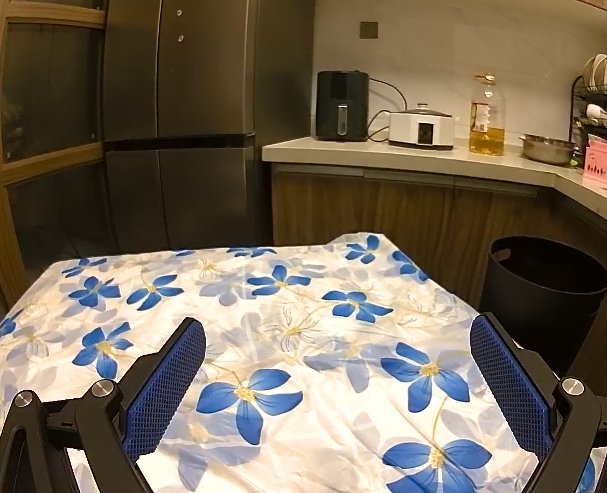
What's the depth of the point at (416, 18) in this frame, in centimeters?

119.7 cm

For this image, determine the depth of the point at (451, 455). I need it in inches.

9.3 in

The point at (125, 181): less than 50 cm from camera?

No

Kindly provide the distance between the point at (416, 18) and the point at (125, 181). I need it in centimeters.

147.5 cm

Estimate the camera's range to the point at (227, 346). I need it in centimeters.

37.6 cm

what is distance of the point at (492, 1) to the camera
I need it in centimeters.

98.2 cm

